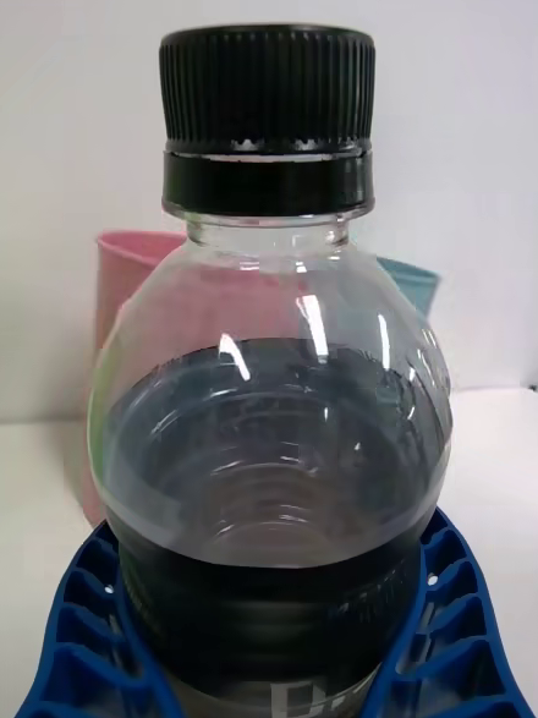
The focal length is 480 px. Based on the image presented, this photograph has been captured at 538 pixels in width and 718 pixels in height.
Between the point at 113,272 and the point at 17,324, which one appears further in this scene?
the point at 17,324

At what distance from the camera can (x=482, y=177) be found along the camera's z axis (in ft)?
2.201

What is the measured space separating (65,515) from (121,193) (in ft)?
0.970

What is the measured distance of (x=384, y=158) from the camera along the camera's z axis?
0.584 meters

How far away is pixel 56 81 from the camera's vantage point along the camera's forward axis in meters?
0.405

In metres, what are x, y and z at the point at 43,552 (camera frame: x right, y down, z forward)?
(-0.164, 0.140, 0.351)

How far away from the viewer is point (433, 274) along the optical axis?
0.546m

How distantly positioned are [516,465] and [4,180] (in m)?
0.665

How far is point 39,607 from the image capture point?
1.012ft

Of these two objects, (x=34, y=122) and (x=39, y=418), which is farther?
(x=39, y=418)

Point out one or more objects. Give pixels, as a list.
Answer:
- bottle (270,448)

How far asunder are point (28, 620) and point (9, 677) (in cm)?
3.5

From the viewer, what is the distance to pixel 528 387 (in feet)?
3.141

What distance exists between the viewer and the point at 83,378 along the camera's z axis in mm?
515

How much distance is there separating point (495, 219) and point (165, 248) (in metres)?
0.541

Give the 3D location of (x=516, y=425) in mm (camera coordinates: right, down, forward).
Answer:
(399, 106, 766)

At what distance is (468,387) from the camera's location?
859 millimetres

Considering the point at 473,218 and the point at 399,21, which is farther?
the point at 473,218
